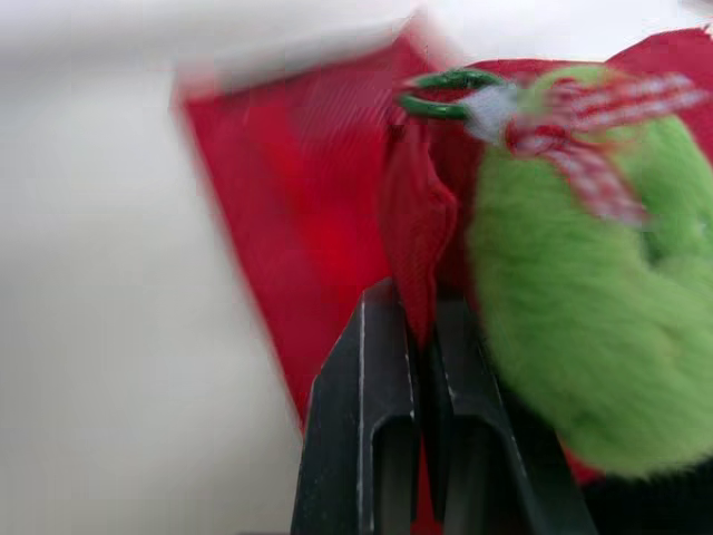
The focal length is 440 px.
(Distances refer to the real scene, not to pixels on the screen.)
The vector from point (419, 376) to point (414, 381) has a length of 0.7 centimeters.
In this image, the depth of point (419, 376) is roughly 6.8 centimeters.
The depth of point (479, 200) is 6.5 centimeters.
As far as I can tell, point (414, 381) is 6.1 centimeters from the camera.
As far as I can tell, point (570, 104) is 6.6 centimeters from the camera.
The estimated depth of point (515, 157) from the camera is 6.3 centimeters.
